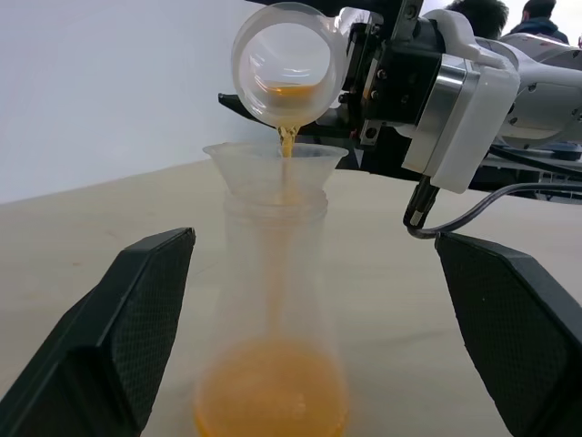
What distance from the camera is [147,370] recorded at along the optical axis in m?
0.07

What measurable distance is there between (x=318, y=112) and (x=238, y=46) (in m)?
0.05

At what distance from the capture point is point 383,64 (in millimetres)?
148

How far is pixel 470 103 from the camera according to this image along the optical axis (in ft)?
0.44

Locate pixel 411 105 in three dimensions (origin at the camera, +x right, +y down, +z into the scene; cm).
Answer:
(5.1, -4.9, 15.2)

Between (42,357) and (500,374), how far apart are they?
8.3 cm

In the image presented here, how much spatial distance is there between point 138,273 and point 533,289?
2.89 inches

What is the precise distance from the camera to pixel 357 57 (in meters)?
0.17

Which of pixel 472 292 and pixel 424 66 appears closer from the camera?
pixel 472 292

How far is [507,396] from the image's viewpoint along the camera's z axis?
0.225 ft

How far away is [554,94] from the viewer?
18.3 cm

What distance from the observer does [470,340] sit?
82mm

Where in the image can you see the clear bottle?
(273,300)

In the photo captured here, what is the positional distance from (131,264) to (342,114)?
141 mm

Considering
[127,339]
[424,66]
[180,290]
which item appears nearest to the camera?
[127,339]

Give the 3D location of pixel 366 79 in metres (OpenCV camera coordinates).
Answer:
(0.034, -0.064, 0.162)

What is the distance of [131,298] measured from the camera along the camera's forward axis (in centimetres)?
6.3

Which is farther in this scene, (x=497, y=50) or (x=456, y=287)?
(x=497, y=50)
